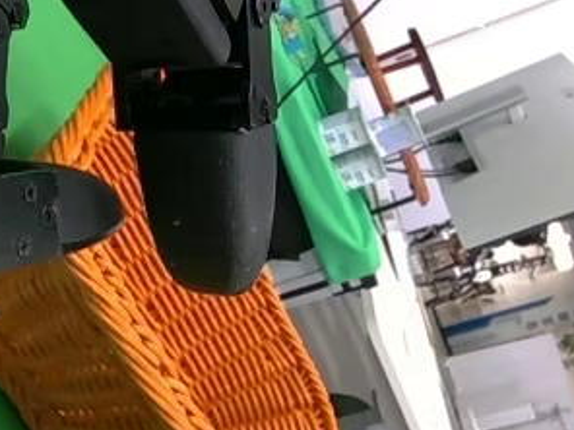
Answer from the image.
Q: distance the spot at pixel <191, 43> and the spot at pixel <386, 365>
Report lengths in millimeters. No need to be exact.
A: 1043 millimeters.
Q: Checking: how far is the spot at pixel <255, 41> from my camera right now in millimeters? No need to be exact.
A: 136 millimeters.
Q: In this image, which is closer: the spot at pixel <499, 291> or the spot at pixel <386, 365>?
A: The spot at pixel <386, 365>.
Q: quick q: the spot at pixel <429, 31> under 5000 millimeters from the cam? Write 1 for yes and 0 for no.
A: 1
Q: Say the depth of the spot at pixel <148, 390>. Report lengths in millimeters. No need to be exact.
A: 280 millimeters.
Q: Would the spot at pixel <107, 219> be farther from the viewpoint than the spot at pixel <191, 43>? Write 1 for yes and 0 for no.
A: 1
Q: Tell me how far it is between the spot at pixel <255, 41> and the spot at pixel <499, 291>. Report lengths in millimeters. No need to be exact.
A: 5346 millimeters.
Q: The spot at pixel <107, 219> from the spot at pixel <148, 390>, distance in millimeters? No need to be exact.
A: 146 millimeters.
